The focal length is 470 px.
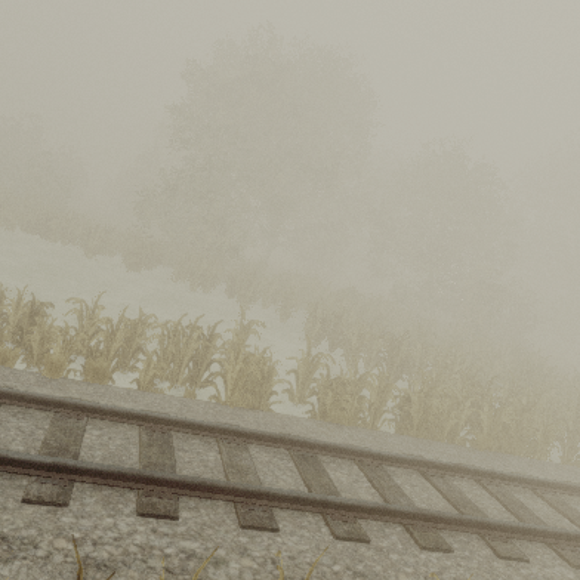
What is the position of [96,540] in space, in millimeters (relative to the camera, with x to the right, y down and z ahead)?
(-1999, 2517, 5105)

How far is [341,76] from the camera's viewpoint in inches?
1144

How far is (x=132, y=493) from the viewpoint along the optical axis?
589 cm

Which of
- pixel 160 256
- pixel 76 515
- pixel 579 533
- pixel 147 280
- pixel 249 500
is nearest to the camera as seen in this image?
pixel 76 515

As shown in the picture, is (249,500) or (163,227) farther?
(163,227)

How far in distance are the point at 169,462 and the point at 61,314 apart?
32.6 ft

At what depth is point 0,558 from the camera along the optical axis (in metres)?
4.62

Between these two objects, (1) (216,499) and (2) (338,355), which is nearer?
(1) (216,499)

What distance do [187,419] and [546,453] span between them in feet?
34.4

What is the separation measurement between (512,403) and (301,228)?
22.3m

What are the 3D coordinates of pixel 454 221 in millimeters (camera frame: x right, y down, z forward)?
(9540, -4215, 28364)

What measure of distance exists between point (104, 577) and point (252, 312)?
17584 millimetres

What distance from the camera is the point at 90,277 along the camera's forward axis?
66.6 ft

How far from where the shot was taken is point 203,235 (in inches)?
1040

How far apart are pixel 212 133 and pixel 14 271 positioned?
1177 cm

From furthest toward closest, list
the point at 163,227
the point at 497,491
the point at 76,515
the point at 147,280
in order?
the point at 163,227 → the point at 147,280 → the point at 497,491 → the point at 76,515

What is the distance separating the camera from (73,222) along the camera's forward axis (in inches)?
948

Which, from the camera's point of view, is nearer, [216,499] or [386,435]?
[216,499]

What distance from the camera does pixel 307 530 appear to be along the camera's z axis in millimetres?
6370

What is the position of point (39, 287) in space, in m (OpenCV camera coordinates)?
(-9.18, -0.12, 16.69)

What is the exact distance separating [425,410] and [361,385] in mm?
1493

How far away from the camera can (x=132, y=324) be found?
35.0 ft
